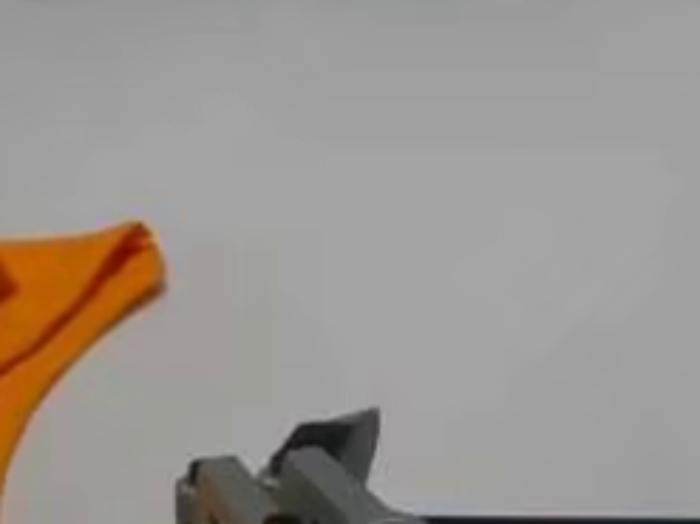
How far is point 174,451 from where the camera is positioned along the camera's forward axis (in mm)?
384

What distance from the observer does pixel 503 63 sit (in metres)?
0.590

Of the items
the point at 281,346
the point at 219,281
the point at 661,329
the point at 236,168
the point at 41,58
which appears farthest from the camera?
the point at 41,58

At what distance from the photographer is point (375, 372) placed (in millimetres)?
394

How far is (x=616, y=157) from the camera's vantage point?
484mm

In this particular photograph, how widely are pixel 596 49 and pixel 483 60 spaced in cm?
7.4

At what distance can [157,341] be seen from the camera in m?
0.440

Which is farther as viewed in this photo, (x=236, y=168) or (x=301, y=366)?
(x=236, y=168)

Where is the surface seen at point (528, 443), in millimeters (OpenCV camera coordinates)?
(67, 67, 347)

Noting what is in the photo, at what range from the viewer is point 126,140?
59.9 cm

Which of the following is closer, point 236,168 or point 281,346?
point 281,346

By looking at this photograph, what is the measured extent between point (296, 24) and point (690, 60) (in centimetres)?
29.0

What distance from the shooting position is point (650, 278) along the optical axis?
40.4 centimetres

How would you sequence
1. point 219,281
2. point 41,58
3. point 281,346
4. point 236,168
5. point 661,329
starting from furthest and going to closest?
point 41,58
point 236,168
point 219,281
point 281,346
point 661,329

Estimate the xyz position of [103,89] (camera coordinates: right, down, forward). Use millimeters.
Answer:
(-161, -117, 661)

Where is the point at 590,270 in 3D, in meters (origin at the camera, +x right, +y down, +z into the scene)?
(0.110, 0.004, 0.415)

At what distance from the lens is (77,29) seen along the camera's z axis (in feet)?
2.490

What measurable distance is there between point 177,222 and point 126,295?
64 mm

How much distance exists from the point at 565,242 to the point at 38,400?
0.239m

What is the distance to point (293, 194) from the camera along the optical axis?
1.684 feet

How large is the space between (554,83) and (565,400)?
0.260 meters

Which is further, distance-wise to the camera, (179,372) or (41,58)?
(41,58)

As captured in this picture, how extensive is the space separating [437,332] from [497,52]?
26.5 cm
